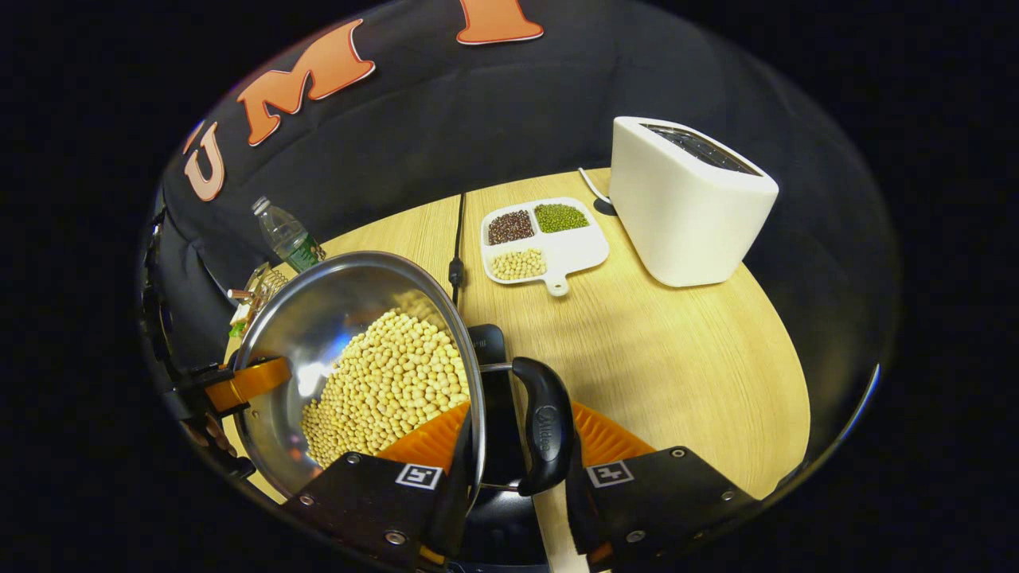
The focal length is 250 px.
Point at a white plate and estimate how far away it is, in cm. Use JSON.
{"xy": [575, 249], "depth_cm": 28.3}
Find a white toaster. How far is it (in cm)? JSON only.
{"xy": [691, 193], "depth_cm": 14.3}
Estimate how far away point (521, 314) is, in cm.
25.1
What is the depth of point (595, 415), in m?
0.109
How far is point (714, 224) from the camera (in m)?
0.150
